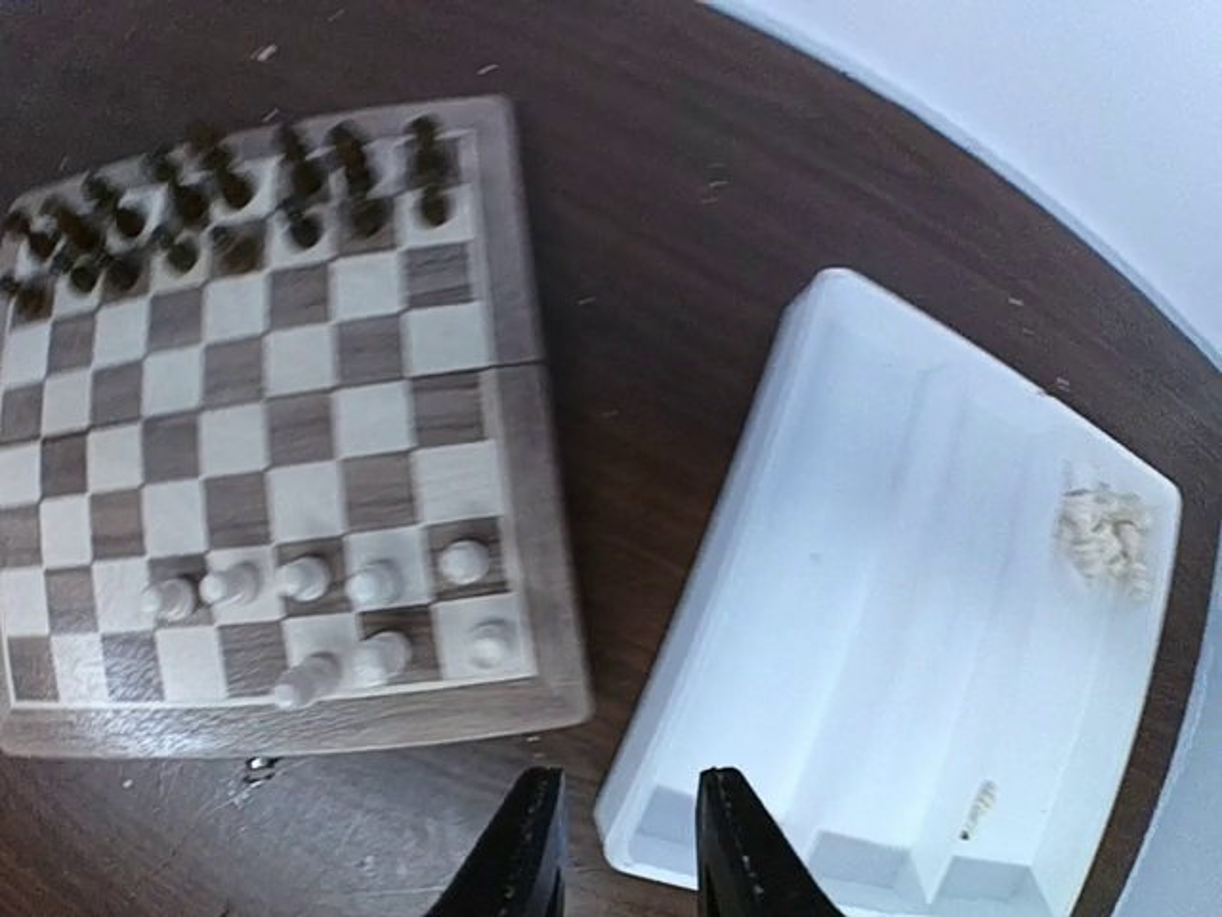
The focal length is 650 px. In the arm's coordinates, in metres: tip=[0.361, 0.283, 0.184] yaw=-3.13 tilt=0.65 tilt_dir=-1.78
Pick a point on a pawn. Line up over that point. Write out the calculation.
Pawn: pixel (167, 600)
Where the gripper would land: (566, 682)
Error right in the image ≈ -0.158 m
Error up in the image ≈ 0.025 m
Image right, in the arm's axes = (cos(yaw), sin(yaw)) = (cos(-3.13), sin(-3.13)) = (-1.000, -0.012)
Image up, in the arm's axes = (-sin(yaw), cos(yaw)) = (0.012, -1.000)
Move = error right × image right + error up × image up = -0.158 × (-1.000, -0.012) + 0.025 × (0.012, -1.000) = (0.158, -0.023) m
New position = tip + move = (0.361, 0.283) + (0.158, -0.023) = (0.519, 0.260) m
Length of the move = √(0.158² + (-0.023)²) = 0.160 m
Lined up already (within 0.02 m)? 0.160 ≥ 0.02, so no
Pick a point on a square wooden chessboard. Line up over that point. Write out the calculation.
Square wooden chessboard: pixel (333, 402)
Where the gripper would land: (566, 682)
Error right in the image ≈ -0.094 m
Error up in the image ≈ 0.107 m
Image right, in the arm's axes = (cos(yaw), sin(yaw)) = (cos(-3.13), sin(-3.13)) = (-1.000, -0.012)
Image up, in the arm's axes = (-sin(yaw), cos(yaw)) = (0.012, -1.000)
Move = error right × image right + error up × image up = -0.094 × (-1.000, -0.012) + 0.107 × (0.012, -1.000) = (0.095, -0.106) m
New position = tip + move = (0.361, 0.283) + (0.095, -0.106) = (0.456, 0.177) m
Length of the move = √(0.095² + (-0.106)²) = 0.142 m
Lined up already (within 0.02 m)? 0.142 ≥ 0.02, so no
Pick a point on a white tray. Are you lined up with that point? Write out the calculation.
White tray: pixel (888, 648)
Where the gripper would land: (566, 682)
Error right in the image ≈ 0.154 m
Error up in the image ≈ 0.002 m
Image right, in the arm's axes = (cos(yaw), sin(yaw)) = (cos(-3.13), sin(-3.13)) = (-1.000, -0.012)
Image up, in the arm's axes = (-sin(yaw), cos(yaw)) = (0.012, -1.000)
Move = error right × image right + error up × image up = 0.154 × (-1.000, -0.012) + 0.002 × (0.012, -1.000) = (-0.154, -0.004) m
New position = tip + move = (0.361, 0.283) + (-0.154, -0.004) = (0.207, 0.279) m
Length of the move = √((-0.154)² + (-0.004)²) = 0.154 m
Lined up (within 0.02 m)? 0.154 ≥ 0.02, so no
